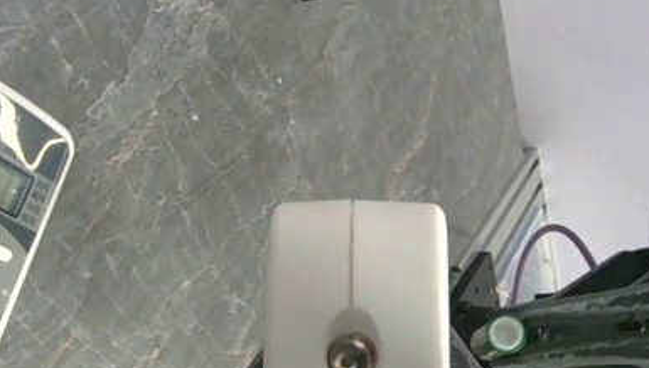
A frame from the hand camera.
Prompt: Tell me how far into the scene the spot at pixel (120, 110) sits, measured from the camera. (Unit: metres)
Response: about 0.31 metres

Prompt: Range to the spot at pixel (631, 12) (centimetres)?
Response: about 70 centimetres

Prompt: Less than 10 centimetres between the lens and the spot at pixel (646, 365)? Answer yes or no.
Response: no

